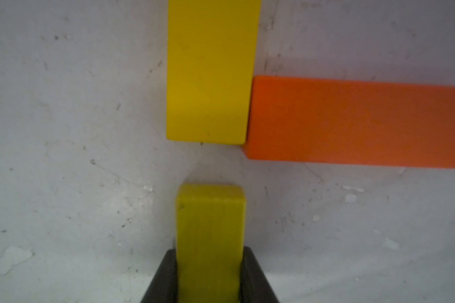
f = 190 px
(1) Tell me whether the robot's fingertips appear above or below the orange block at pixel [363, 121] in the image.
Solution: below
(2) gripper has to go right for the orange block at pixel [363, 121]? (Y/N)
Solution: Y
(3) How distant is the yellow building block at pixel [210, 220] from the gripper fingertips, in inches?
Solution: roughly 1.2 in
